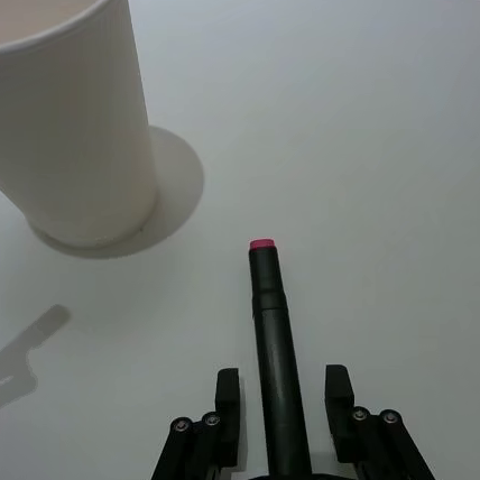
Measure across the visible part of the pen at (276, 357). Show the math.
Real span ≈ 1.5 cm
Edge pixels: (258, 359), (294, 356)
Span in pixels = √((294 − 258)² + (359 − 356)²) = 36 px
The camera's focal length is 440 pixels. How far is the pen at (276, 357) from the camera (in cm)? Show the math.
Distance = focal length × real span / span in pixels = 440 × 1.5 / 36 = 18.3 cm
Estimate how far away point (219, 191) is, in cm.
23.6
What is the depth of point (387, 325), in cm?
20.6
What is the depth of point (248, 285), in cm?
21.1
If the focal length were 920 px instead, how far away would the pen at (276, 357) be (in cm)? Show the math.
Distance = focal length × real span / span in pixels = 920 × 1.5 / 36 = 38.3 cm
